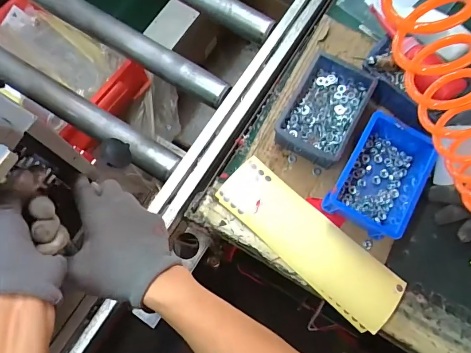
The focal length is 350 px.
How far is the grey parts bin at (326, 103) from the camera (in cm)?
49.8
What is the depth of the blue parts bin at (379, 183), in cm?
47.1
